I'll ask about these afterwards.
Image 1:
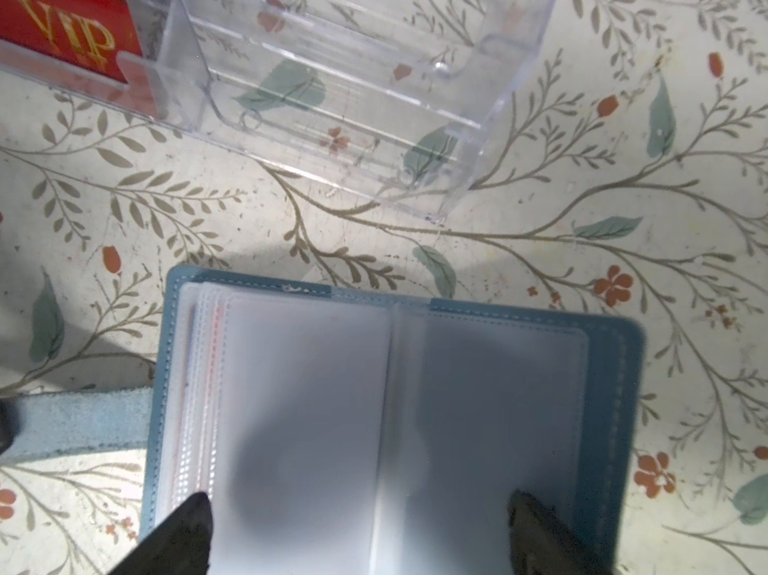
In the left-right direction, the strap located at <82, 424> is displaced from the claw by 90mm left.
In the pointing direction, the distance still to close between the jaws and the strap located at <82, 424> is 27mm.
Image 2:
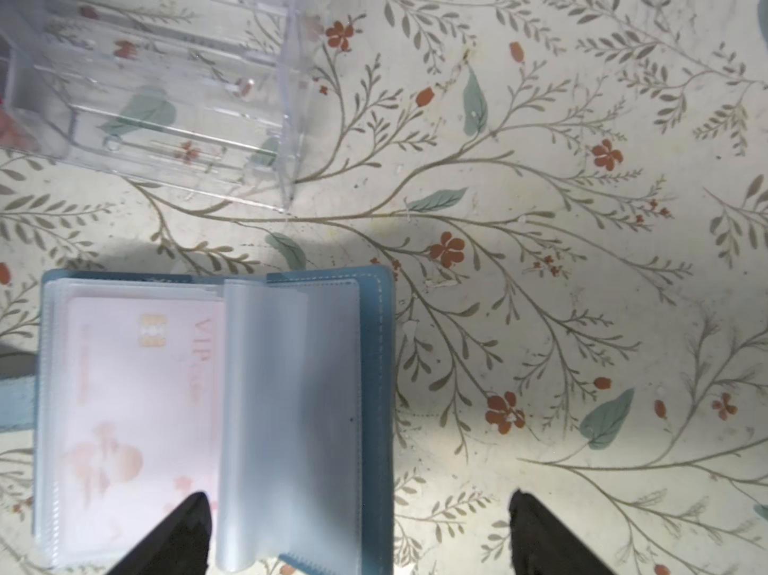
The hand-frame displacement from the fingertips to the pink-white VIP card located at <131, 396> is 84mm left, 1mm up and 44mm forward.
